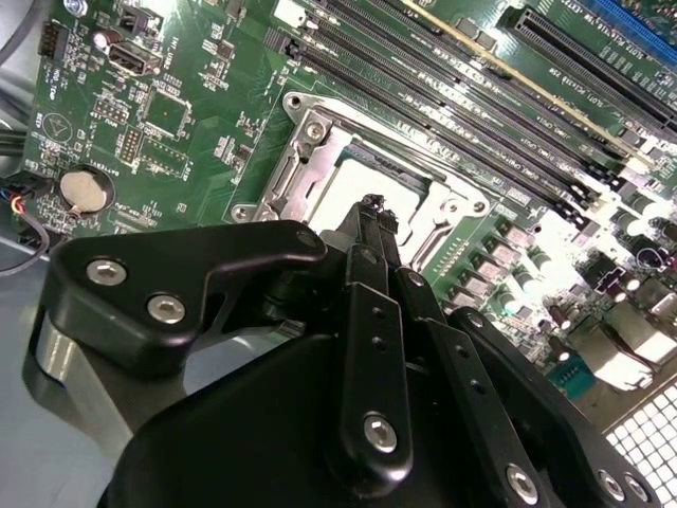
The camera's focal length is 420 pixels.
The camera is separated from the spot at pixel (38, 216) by 8 inches.
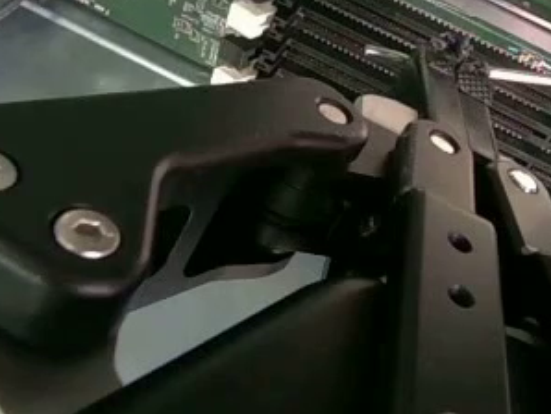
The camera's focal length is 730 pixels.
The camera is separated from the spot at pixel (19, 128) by 3 inches.
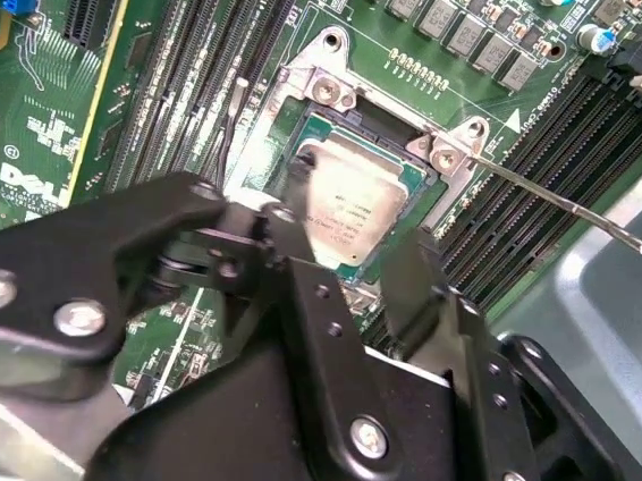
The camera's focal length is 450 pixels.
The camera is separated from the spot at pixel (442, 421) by 3 inches.
